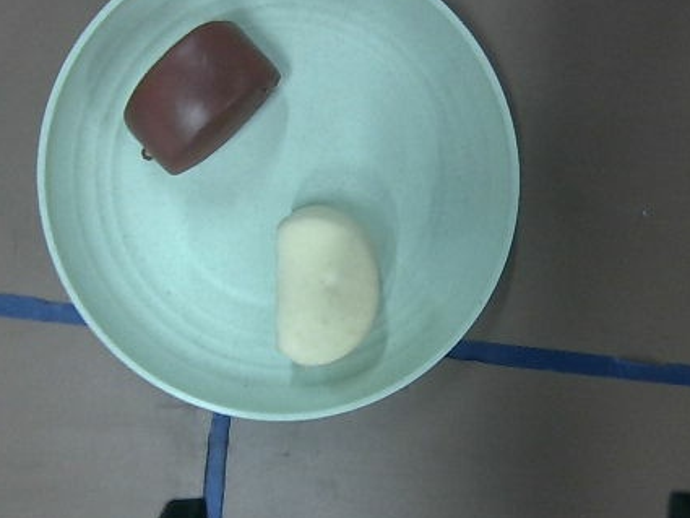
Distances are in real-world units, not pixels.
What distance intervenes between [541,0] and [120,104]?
18.7 centimetres

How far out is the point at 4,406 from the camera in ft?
1.177

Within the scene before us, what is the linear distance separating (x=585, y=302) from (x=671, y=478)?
93 mm

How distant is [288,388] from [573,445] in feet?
0.440

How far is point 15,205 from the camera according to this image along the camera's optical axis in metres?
0.345

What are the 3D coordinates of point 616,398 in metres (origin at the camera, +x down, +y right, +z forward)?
(0.064, 0.124, 0.341)

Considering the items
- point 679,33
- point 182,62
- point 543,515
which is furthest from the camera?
point 543,515

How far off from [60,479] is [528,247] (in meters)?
0.243

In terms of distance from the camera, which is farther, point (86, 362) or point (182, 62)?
point (86, 362)

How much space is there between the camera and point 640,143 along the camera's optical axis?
1.065ft

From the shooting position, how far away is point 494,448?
34.8 cm

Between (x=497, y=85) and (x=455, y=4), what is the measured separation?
0.048 m

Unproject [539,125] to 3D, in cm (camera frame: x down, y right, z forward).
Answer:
(-5.8, 8.5, 32.6)

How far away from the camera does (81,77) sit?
31.4 cm

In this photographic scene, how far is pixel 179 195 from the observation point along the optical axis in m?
0.337

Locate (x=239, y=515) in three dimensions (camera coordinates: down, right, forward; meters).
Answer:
(0.121, -0.050, 0.359)

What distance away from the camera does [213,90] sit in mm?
292

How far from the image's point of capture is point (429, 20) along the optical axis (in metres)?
0.303

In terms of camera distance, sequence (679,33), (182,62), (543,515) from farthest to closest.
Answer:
(543,515) → (679,33) → (182,62)

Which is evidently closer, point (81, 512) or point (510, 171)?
point (510, 171)

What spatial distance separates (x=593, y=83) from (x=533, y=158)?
0.134ft

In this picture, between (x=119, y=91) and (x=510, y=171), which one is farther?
(x=119, y=91)

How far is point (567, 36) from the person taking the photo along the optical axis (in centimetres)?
32.0
